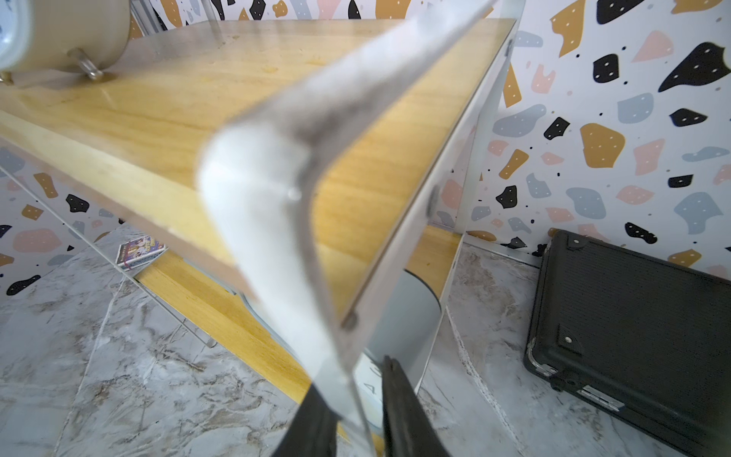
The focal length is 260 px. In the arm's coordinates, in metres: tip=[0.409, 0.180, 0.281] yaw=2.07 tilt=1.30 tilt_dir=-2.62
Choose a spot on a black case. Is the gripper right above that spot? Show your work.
Black case: pixel (630, 330)
Where the gripper would land: below the image
Gap right in the image ≈ 0.291 m
Gap up in the image ≈ 0.108 m
Image right, in the arm's axes = (cos(yaw), sin(yaw)) = (cos(2.07), sin(2.07)) = (-0.479, 0.878)
Image up, in the arm's axes = (-sin(yaw), cos(yaw)) = (-0.878, -0.479)
Move = gap right * image right + gap up * image up = 0.291 * (-0.479, 0.878) + 0.108 * (-0.878, -0.479) = (-0.234, 0.204) m
Goal = tip + move = (0.409, 0.180) + (-0.234, 0.204) = (0.175, 0.384) m
Distance to move = sqrt((-0.234)^2 + 0.204^2) = 0.310 m
Lined up (within 0.02 m)? 0.310 >= 0.02, so no
